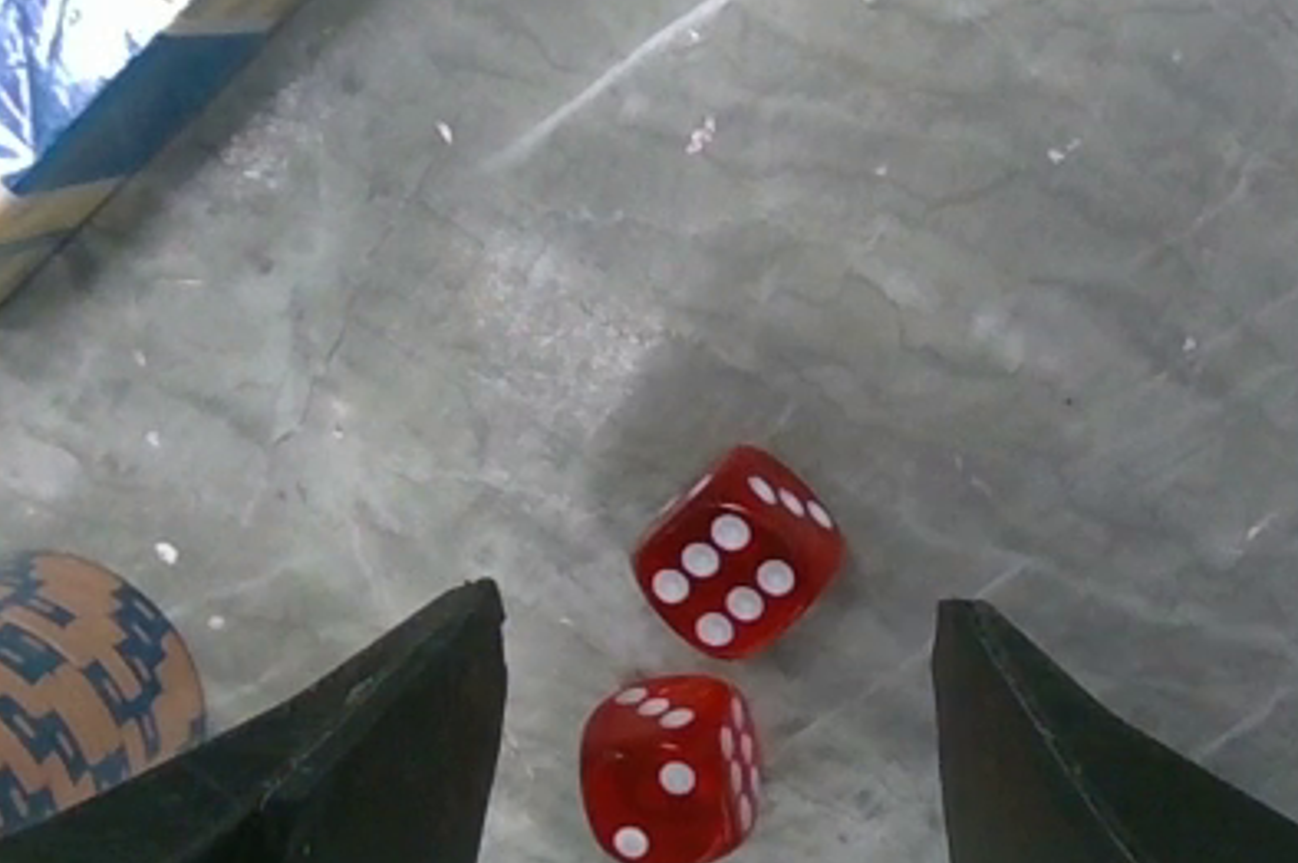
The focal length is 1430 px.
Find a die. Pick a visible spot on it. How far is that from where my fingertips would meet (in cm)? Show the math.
Where the fingertips would meet: pixel (711, 621), depth ≈ 14.9 cm
Die: pixel (746, 545), depth ≈ 15.3 cm
Forward = object depth - fingertip depth = 15.3 - 14.9 = 0.4 cm
Right of the fingertips ≈ 0.3 cm
Down from the fingertips ≈ -0.8 cm
Straight-line distance = sqrt(forward^2 + right^2 + down^2) = sqrt(0.4^2 + 0.3^2 + (-0.8)^2) = 0.9 cm
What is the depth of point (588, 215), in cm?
16.2
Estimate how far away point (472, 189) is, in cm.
16.3
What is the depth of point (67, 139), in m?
0.147
